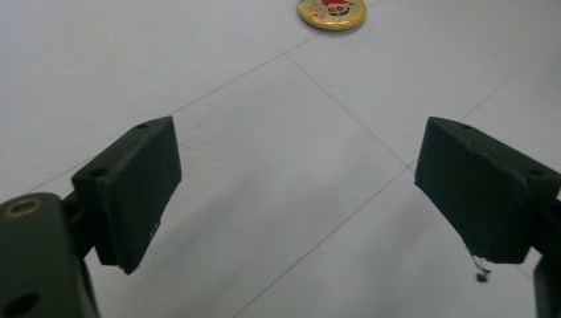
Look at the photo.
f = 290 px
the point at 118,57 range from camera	162 mm
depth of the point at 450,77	161 mm
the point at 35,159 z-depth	130 mm
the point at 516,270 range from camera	112 mm
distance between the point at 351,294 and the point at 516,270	66 mm
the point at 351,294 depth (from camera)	108 mm
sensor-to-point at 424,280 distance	111 mm
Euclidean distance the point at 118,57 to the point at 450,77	188 mm
